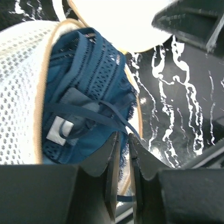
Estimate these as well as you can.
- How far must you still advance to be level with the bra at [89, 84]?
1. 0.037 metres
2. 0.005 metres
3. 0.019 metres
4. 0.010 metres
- 1.
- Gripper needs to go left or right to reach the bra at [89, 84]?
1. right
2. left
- 2.
